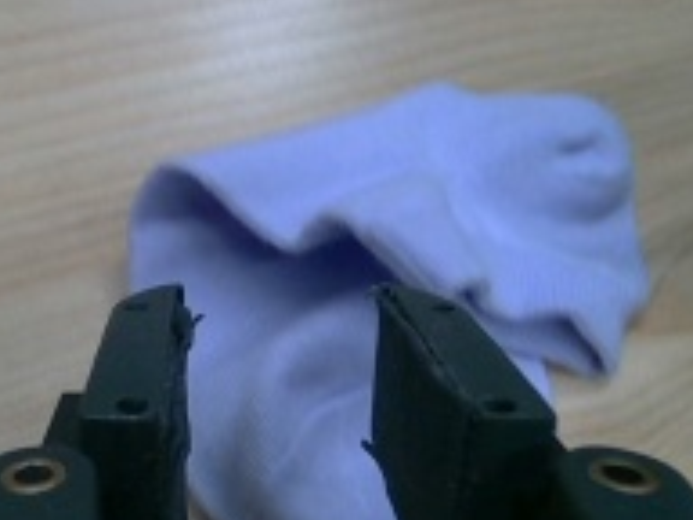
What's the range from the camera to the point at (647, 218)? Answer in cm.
20.6
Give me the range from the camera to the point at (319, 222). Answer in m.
0.120
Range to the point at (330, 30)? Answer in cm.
22.6
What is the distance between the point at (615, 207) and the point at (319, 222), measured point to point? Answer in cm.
9.7
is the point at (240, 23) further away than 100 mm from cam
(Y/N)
Y
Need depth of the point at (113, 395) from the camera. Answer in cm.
7.3
